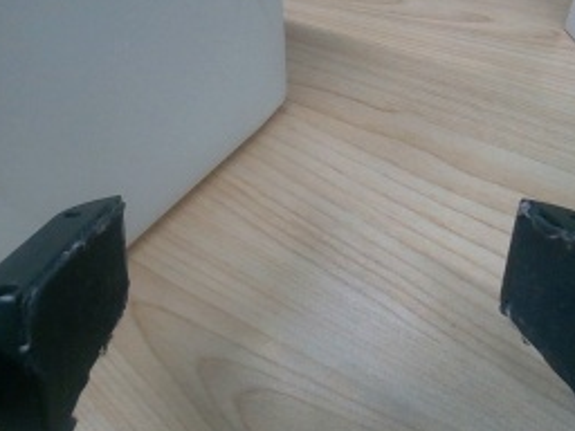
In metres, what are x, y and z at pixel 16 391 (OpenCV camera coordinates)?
(-0.036, 0.024, 0.064)

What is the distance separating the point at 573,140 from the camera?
7.44 inches

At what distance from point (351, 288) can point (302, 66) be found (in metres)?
0.129

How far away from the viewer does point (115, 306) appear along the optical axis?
8.8 cm

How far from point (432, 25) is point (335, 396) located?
0.202 m

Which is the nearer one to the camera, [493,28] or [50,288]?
[50,288]

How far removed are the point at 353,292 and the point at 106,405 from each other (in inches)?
3.02

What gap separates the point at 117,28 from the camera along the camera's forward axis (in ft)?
0.395

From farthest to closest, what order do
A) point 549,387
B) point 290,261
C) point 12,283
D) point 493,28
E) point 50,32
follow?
1. point 493,28
2. point 290,261
3. point 549,387
4. point 50,32
5. point 12,283

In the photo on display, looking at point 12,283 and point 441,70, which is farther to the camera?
point 441,70

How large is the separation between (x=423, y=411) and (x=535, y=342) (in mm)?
45

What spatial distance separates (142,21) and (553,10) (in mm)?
227

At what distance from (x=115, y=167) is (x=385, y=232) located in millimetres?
88

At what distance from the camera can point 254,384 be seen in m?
0.133

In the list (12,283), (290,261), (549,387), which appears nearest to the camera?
(12,283)

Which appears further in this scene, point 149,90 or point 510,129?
point 510,129

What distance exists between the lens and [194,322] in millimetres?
147

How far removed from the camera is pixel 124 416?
0.129m

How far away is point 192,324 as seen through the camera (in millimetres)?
146

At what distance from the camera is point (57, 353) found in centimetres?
6.8

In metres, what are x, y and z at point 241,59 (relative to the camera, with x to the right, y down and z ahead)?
(-0.016, -0.054, 0.169)

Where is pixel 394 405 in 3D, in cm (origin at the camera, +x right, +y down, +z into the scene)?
(2.7, 4.9, 12.7)

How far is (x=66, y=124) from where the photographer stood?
12.0 cm
